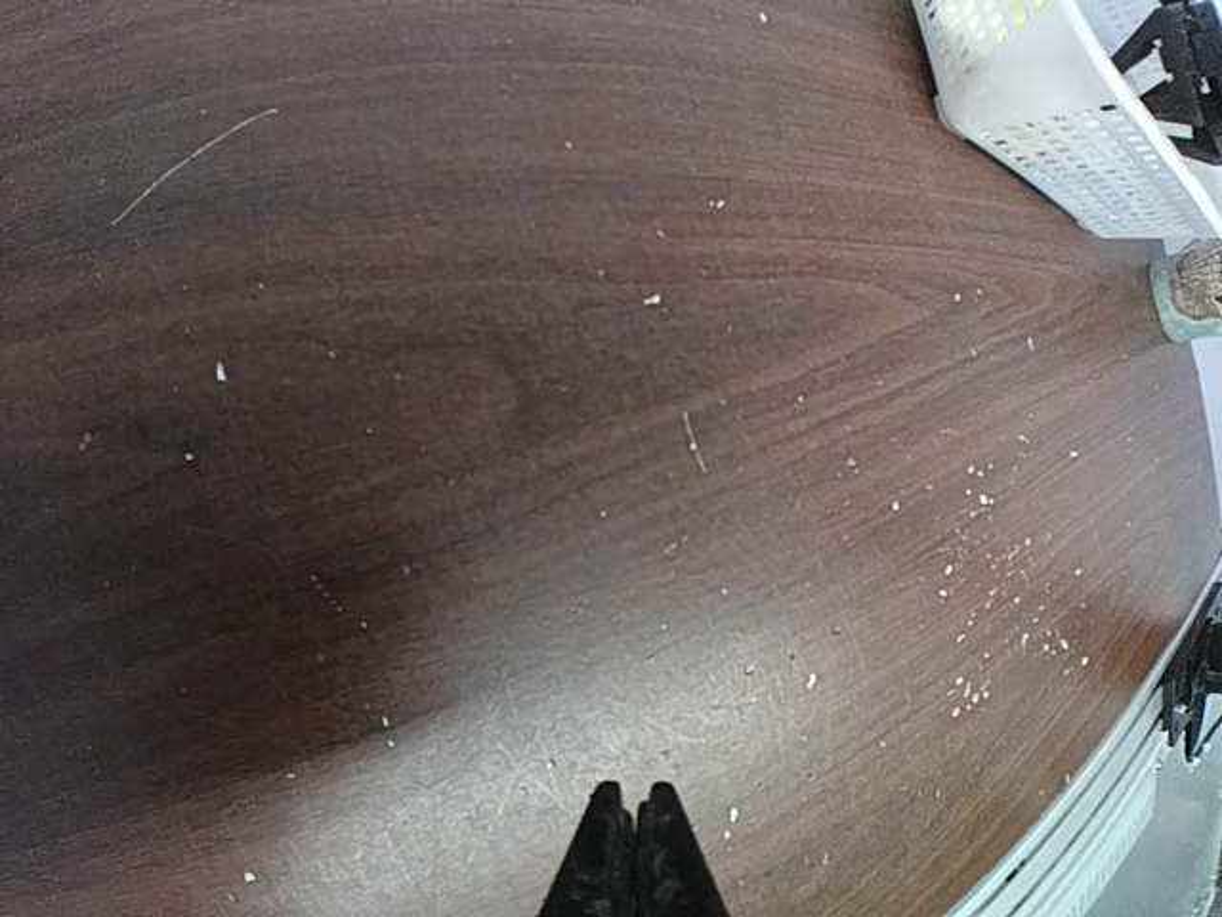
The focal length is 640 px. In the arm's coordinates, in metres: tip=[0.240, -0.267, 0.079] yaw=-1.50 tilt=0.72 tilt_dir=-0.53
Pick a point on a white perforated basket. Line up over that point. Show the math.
White perforated basket: at (1033, 90)
Where the gripper would land: (512, 718)
Gap right in the image ≈ 0.215 m
Gap up in the image ≈ 0.256 m
Image right, in the arm's axes = (cos(yaw), sin(yaw)) = (cos(-1.50), sin(-1.50)) = (0.071, -0.997)
Image up, in the arm's axes = (-sin(yaw), cos(yaw)) = (0.997, 0.071)
Move = gap right × image right + gap up × image up = 0.215 × (0.071, -0.997) + 0.256 × (0.997, 0.071) = (0.270, -0.196) m
New position = tip + move = (0.240, -0.267) + (0.270, -0.196) = (0.510, -0.463) m
Length of the move = √(0.270² + (-0.196)²) = 0.334 m
Lined up before the move (within 0.02 m)? 0.334 ≥ 0.02, so no
